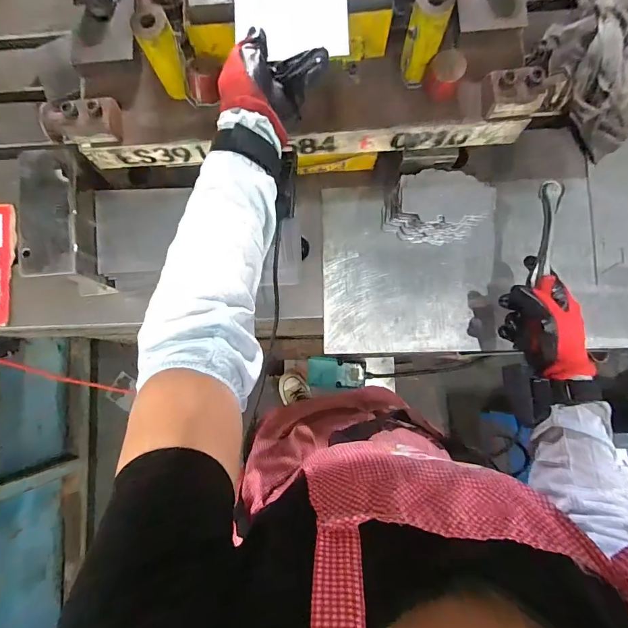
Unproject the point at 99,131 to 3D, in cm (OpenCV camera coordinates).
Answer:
(-26.6, -22.4, 48.2)

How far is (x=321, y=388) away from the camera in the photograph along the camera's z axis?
131.4 cm

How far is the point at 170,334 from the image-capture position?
11.37 inches

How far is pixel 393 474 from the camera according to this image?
264 mm

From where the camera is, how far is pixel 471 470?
0.913ft

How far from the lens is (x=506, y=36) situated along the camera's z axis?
51.8 cm

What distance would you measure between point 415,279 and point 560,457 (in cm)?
29.3

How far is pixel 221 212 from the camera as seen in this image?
335 mm

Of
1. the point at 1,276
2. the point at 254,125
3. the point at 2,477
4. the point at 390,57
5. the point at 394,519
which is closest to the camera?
the point at 394,519

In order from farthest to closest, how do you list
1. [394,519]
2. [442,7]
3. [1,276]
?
[1,276] > [442,7] > [394,519]

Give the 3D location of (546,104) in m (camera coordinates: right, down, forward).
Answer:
(0.278, -0.251, 0.483)

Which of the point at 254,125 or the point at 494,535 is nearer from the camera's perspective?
the point at 494,535

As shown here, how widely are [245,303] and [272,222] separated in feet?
0.29

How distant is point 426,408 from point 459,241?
3.091ft

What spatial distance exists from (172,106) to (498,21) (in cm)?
42.4

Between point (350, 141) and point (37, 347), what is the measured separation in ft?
4.28

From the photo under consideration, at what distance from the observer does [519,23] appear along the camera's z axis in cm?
49.4

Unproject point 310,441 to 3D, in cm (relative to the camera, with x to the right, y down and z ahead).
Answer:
(-0.5, 15.9, 48.1)

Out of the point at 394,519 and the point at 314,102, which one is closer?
the point at 394,519

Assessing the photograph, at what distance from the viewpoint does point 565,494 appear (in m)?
0.40

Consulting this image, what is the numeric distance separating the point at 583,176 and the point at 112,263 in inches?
28.48

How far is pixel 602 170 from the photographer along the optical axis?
1.997 ft

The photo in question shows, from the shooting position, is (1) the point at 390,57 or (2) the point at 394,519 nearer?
(2) the point at 394,519
